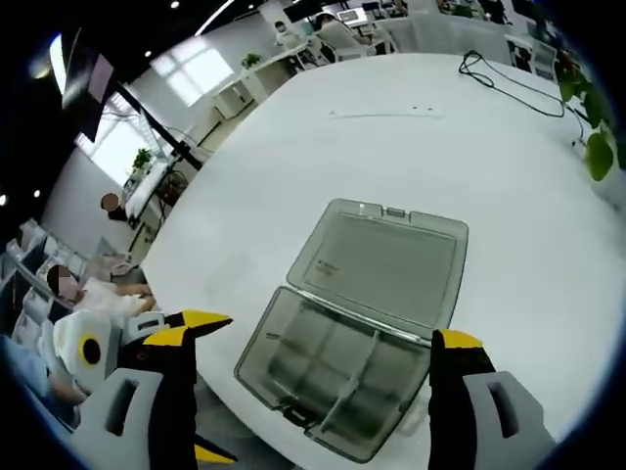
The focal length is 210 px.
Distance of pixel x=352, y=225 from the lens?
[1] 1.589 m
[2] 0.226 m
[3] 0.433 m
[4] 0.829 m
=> 2
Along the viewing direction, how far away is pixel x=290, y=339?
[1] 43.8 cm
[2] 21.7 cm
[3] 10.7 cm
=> 2
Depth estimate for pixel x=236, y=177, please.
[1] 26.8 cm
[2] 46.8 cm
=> 2
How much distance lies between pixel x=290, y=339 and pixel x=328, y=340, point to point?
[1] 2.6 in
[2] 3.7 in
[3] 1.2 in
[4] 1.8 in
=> 4
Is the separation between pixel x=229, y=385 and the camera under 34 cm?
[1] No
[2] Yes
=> 2
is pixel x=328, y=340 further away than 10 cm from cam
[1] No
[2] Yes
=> 2
